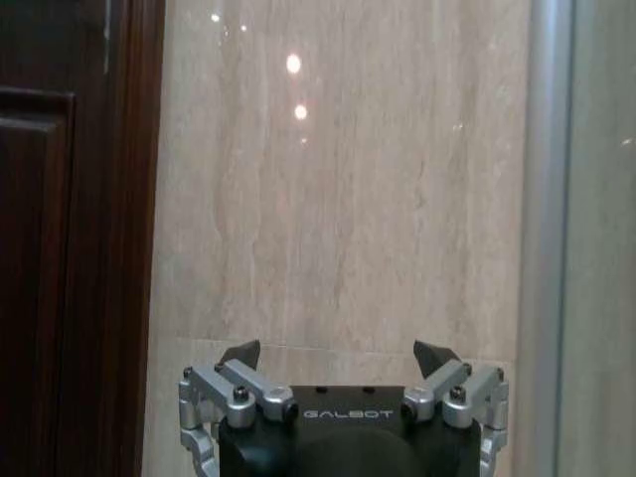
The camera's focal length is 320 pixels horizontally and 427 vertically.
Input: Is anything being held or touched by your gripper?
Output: No, the jaws are open and nothing is between them.
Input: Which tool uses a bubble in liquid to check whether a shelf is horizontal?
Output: A spirit level
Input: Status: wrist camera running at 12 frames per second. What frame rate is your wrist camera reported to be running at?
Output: 12 frames per second
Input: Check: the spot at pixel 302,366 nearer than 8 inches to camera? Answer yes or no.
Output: No.
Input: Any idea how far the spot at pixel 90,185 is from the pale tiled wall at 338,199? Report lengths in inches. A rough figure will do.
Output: 16
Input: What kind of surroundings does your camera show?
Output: It shows an indoor spot with a glossy beige stone-look surface, dark brown wood on the left and a metal-edged glassy panel on the right.
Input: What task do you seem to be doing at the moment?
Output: No clear task is visible; the open gripper is just facing a wall.
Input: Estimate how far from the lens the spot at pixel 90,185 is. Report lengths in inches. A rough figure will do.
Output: 21
